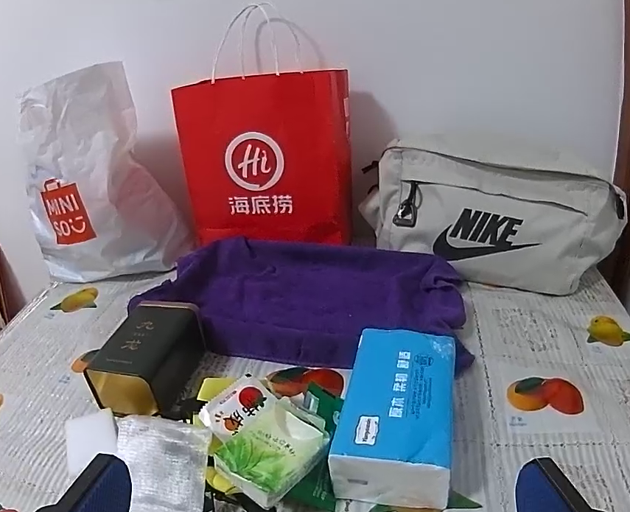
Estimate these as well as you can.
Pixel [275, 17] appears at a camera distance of 64.7 cm.
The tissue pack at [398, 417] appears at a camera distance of 31.5 cm.
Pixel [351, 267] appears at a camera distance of 62.9 cm.
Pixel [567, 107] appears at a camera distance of 65.0 cm.
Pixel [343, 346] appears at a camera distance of 44.7 cm.
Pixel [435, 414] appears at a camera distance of 31.5 cm.
